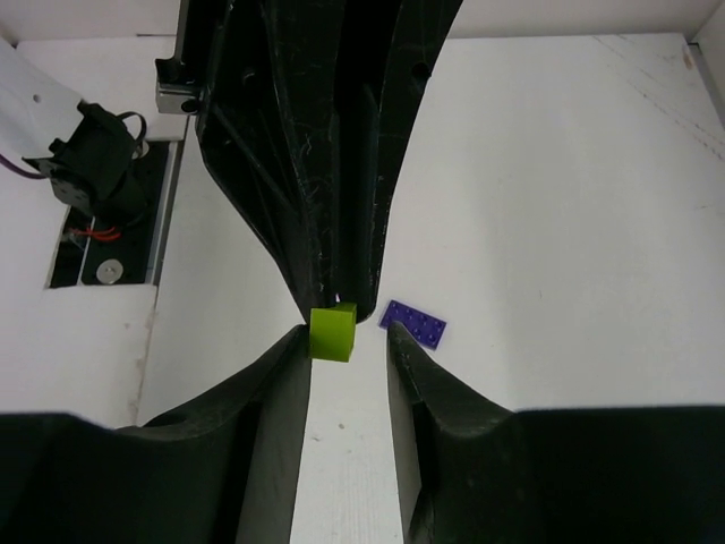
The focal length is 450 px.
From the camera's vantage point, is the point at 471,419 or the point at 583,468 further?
the point at 471,419

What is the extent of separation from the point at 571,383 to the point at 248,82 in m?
0.427

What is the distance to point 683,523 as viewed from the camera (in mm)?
29

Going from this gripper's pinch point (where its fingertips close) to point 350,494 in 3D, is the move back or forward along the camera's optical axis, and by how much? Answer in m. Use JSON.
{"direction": "forward", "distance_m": 0.264}

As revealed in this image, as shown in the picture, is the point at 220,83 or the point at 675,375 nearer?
the point at 220,83

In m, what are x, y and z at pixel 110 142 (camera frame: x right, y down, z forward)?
(-0.248, -0.129, 0.432)

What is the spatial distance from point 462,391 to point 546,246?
46.1cm

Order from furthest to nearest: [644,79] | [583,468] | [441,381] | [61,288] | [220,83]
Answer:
[644,79]
[61,288]
[220,83]
[441,381]
[583,468]

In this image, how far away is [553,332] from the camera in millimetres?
467

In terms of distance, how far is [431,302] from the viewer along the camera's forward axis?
485 mm

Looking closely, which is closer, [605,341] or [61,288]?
[605,341]

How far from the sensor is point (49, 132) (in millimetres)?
382

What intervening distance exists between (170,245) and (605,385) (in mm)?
497

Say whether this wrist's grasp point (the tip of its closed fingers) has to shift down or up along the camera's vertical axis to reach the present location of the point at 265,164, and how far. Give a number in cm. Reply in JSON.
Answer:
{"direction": "up", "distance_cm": 5.5}

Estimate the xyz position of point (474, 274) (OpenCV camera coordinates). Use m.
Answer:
(0.121, -0.001, 0.496)

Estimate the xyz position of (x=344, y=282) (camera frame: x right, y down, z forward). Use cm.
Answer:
(-0.7, 0.2, 15.0)

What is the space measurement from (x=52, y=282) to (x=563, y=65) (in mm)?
708

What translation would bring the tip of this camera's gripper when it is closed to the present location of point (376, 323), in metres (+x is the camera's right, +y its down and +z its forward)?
(0.018, 0.032, 0.328)

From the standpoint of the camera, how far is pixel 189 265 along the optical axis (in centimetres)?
51.2

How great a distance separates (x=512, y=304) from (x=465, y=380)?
9.9cm

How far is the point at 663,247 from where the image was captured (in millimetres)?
501

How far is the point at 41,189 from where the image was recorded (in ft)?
1.831

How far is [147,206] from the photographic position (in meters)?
0.534

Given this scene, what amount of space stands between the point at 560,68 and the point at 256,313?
0.521 metres

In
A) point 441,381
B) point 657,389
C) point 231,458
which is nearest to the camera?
point 231,458

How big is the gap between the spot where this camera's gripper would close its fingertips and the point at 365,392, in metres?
0.316

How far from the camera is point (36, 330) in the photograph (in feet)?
1.589
